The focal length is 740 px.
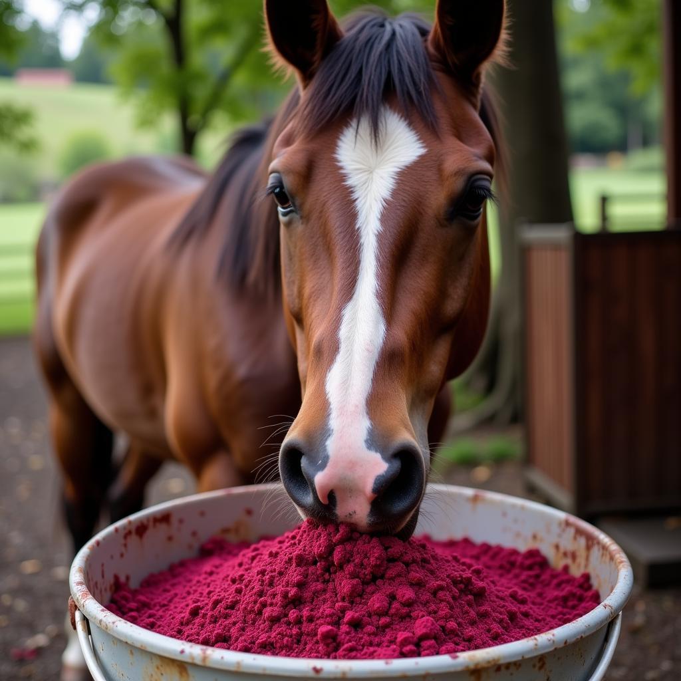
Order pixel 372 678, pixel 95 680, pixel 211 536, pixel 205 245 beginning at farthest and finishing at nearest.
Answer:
1. pixel 205 245
2. pixel 211 536
3. pixel 95 680
4. pixel 372 678

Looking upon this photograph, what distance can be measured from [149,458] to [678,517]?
3.15 m

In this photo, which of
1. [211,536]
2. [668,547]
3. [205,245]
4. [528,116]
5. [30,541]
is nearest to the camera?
[211,536]

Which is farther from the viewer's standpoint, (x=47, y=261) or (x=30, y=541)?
(x=30, y=541)

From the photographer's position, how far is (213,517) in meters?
1.65

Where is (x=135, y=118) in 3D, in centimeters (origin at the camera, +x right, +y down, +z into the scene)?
(-338, -365, 1223)

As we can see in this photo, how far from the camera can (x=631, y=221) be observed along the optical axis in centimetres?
1134

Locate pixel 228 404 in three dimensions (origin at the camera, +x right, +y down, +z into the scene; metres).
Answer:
(-0.35, 0.20, 2.31)

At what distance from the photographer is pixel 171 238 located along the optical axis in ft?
9.38

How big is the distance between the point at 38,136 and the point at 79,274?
924 cm

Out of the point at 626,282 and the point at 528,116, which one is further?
the point at 528,116

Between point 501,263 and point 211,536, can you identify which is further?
point 501,263

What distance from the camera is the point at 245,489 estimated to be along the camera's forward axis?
167cm

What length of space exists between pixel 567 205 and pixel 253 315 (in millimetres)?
4903

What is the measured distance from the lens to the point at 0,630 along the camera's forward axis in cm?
369

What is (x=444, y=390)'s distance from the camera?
244cm

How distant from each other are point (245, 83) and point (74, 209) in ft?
28.4

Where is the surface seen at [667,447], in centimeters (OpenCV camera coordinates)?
(201, 66, 457)

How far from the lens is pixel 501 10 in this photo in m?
1.70

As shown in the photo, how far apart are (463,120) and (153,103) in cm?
1055

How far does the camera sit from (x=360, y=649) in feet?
3.43

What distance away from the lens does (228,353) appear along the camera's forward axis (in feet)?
7.63

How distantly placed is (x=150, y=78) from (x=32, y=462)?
720cm
